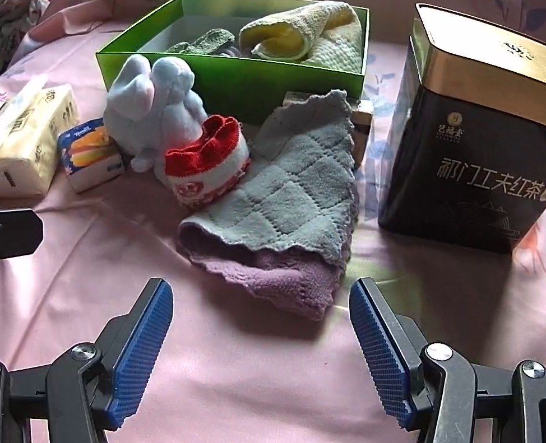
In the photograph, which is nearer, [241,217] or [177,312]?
[177,312]

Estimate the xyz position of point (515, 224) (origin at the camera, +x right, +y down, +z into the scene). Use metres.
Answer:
(0.177, 0.006, 0.208)

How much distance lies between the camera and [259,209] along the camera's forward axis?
0.23 metres

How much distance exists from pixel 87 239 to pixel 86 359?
19.3 centimetres

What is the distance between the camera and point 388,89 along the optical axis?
37.2cm

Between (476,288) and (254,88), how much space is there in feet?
0.80

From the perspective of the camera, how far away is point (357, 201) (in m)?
0.26

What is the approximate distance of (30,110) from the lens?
0.878 feet

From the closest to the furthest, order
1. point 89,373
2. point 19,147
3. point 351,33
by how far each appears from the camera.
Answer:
point 89,373
point 19,147
point 351,33

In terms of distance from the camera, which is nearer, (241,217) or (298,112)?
(241,217)

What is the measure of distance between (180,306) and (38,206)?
0.17 m

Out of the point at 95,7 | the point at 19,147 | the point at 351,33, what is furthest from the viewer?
the point at 95,7

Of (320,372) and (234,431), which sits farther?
(320,372)

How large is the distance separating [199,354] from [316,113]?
0.19m

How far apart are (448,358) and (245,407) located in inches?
5.12

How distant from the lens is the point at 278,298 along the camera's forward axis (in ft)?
0.64

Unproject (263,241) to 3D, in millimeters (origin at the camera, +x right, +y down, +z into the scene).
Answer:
(-6, 12, 216)

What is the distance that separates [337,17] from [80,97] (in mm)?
327

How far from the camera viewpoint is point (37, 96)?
0.28 m

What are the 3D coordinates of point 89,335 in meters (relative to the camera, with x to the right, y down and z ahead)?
(-0.116, 0.075, 0.191)

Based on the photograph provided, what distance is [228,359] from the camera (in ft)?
0.61

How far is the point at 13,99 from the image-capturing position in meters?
0.26

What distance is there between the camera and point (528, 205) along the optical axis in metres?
0.19
